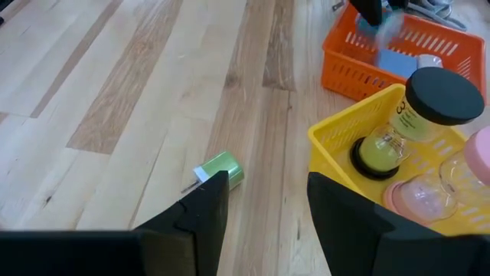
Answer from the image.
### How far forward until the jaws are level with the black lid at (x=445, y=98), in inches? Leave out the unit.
2.5

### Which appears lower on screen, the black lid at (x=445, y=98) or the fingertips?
The fingertips

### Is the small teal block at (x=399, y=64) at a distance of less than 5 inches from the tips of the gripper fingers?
No

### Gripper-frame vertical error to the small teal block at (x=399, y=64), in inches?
up 1.5

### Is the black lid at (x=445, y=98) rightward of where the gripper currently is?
Yes

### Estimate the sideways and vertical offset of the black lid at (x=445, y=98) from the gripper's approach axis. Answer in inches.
right 4.6 / up 1.0

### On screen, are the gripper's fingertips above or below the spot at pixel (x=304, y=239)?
Above

